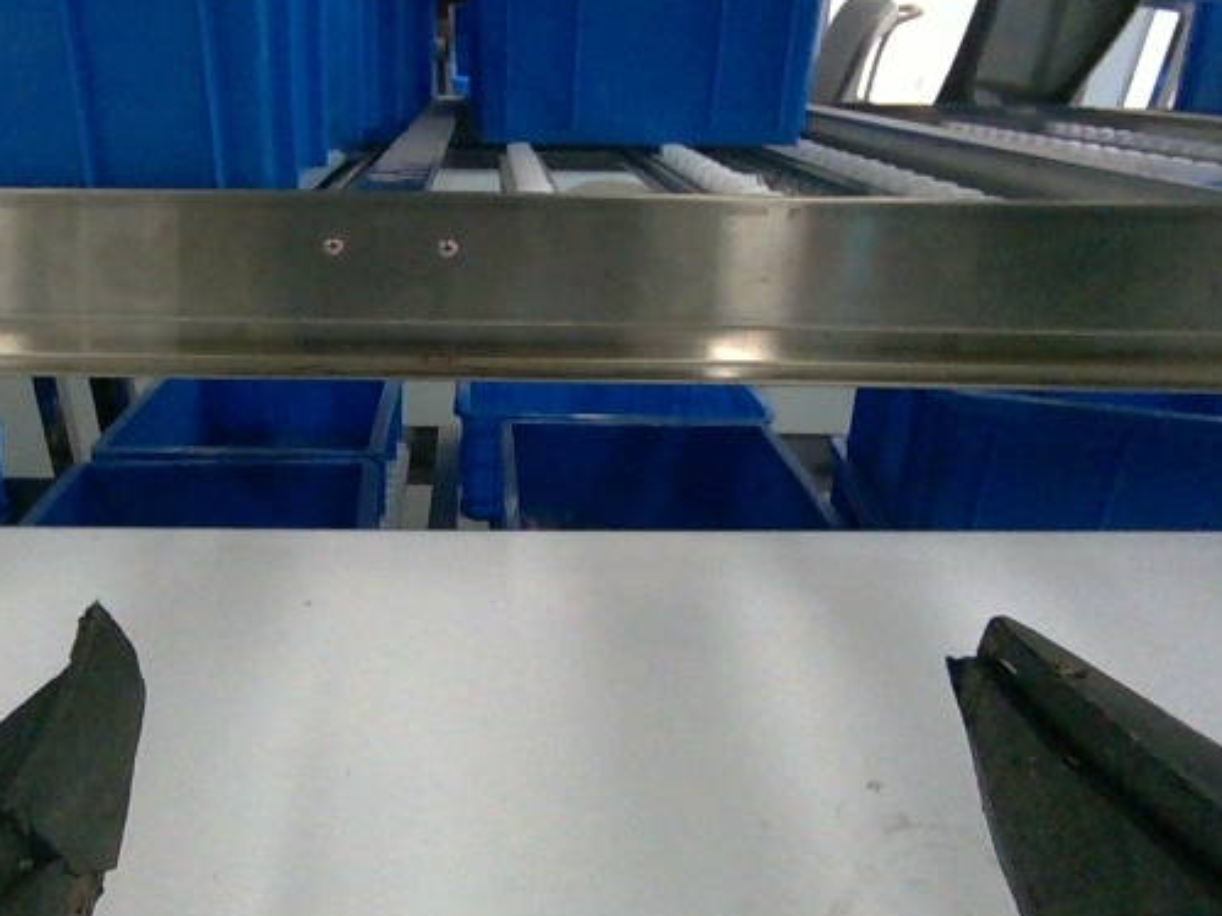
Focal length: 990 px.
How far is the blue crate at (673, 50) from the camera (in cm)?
92.6
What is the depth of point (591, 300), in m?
0.512
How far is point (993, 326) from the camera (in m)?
0.522
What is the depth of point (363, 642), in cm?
48.2
